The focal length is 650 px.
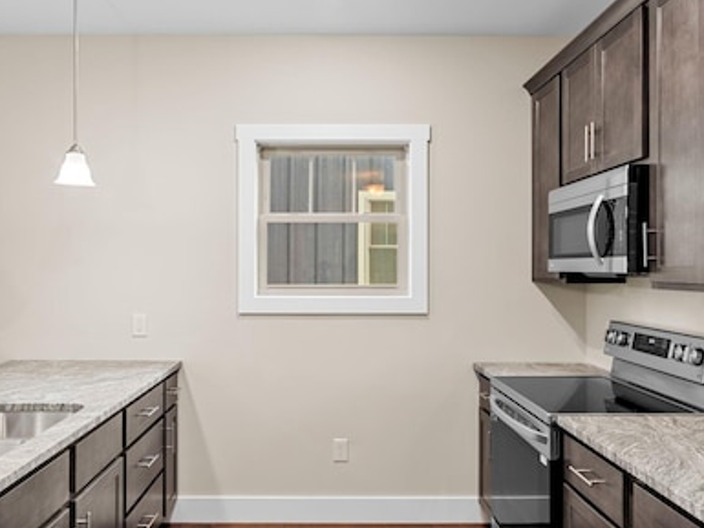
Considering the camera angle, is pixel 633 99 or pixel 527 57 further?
pixel 527 57

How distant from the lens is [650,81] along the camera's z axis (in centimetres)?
228

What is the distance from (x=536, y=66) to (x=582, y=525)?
8.01 ft

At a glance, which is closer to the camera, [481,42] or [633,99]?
[633,99]

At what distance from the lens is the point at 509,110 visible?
3.59 m

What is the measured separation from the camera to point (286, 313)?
11.6 ft

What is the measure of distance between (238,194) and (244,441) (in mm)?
1347

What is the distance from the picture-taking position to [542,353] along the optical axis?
360 centimetres

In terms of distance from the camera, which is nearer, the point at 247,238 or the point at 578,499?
the point at 578,499

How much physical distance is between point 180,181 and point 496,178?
173 cm

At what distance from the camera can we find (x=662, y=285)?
223cm

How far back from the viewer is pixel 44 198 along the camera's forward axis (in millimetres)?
3489

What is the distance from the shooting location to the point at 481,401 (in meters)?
3.45

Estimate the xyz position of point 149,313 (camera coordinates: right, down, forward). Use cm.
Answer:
(-111, 27, 351)

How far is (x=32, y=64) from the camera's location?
3.50m

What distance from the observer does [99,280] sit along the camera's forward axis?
3.50 metres

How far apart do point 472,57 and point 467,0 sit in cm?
50

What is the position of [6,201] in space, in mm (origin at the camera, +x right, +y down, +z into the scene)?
(-1889, -339, 3483)

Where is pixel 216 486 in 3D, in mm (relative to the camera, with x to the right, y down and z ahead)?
(-740, 1217, 3519)

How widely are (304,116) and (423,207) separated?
2.69 ft

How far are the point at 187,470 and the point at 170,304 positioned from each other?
0.91m
